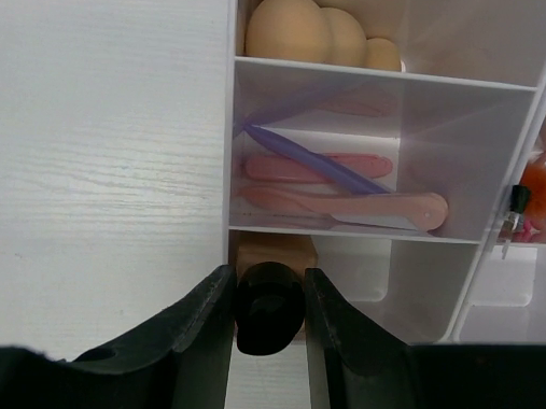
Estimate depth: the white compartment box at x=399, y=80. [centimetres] About 12.7 cm.
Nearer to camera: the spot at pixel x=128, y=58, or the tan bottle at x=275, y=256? The tan bottle at x=275, y=256 is closest.
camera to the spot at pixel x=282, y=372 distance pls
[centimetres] It's roughly 23.8 cm from the lens.
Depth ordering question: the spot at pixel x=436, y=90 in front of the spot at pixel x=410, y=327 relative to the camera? yes
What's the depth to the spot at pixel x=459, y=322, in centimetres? About 16.3 cm from the camera.
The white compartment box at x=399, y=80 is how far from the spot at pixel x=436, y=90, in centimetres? It comes to 1.8 cm.
